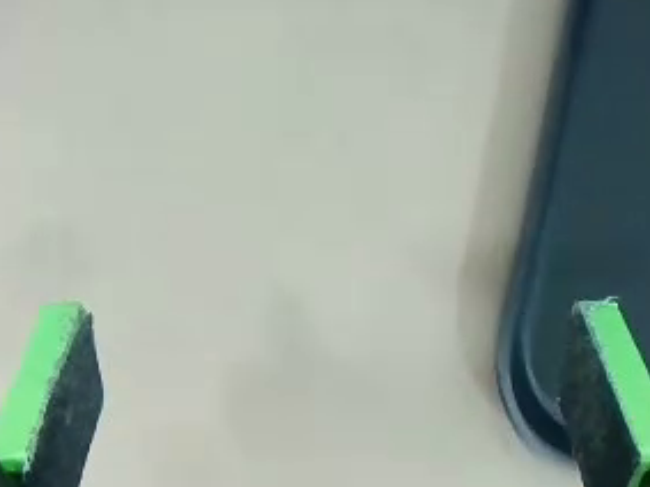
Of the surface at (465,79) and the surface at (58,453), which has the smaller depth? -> the surface at (58,453)
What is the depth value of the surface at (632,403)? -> around 11.1cm
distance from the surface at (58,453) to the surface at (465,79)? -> around 20.1cm
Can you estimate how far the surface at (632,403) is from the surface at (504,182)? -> around 18.2cm
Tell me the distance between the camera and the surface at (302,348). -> around 29.6cm
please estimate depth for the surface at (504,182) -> around 28.7cm
